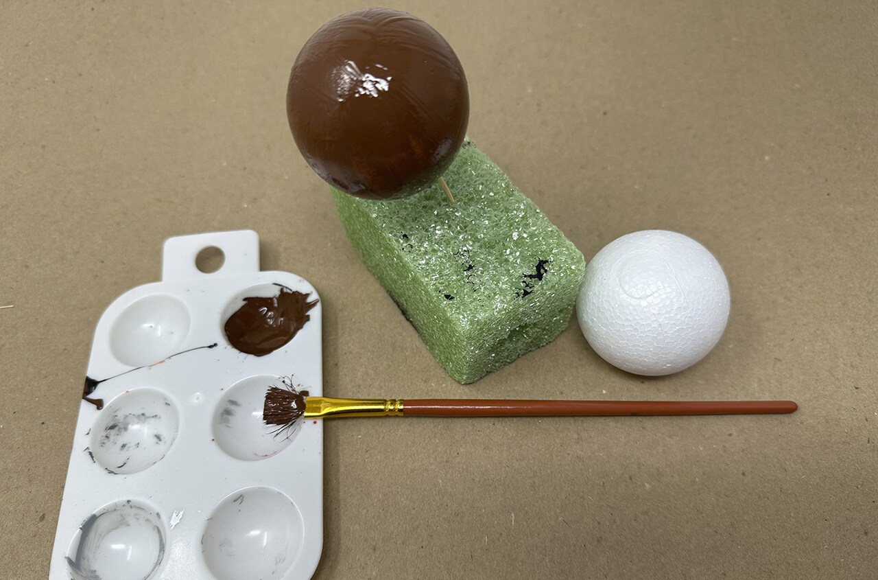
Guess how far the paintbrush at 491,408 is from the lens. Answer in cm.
About 29.7 centimeters.
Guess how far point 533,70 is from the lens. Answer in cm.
About 40.2 centimeters.
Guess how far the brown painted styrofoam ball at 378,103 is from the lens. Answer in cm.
About 23.9 centimeters.
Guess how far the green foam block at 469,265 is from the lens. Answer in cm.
About 28.8 centimeters.
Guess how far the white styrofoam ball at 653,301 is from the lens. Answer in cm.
About 28.3 centimeters.
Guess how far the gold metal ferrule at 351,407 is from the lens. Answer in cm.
About 29.6 centimeters.
